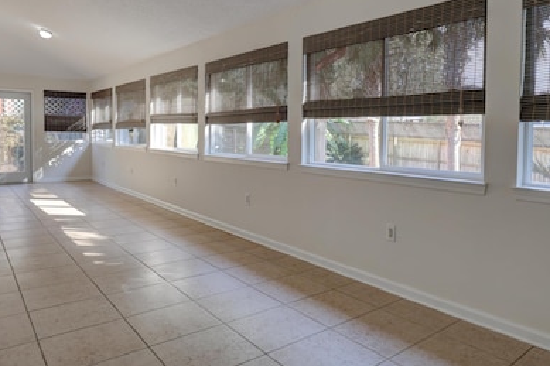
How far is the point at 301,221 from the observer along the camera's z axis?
4.03 metres

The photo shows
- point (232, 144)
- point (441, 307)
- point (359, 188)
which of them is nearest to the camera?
point (441, 307)

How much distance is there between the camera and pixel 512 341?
2.42 m

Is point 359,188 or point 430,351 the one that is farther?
point 359,188

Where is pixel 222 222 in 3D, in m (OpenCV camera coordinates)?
(-0.60, 0.46, 5.26)

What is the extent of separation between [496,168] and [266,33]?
275 centimetres

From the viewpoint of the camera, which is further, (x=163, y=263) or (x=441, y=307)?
(x=163, y=263)

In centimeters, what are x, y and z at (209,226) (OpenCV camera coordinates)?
(-77, 52, 544)

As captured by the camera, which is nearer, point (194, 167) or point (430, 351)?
point (430, 351)

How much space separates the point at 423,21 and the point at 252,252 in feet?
8.72

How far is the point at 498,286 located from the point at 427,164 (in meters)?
0.92

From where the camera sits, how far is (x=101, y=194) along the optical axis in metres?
8.12

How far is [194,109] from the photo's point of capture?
580 cm

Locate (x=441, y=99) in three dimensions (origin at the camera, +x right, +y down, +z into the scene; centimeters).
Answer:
(112, -56, 272)

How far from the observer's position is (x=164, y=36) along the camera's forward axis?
5.63 metres

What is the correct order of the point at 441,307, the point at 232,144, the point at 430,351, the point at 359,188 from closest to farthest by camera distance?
the point at 430,351, the point at 441,307, the point at 359,188, the point at 232,144

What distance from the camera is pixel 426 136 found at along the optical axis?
9.73 feet

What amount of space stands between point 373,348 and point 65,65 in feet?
28.4

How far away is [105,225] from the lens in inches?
220

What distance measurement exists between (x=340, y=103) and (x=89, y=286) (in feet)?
7.90

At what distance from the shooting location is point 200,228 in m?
5.38

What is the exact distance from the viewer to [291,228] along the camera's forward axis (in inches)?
164

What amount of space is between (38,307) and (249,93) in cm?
269
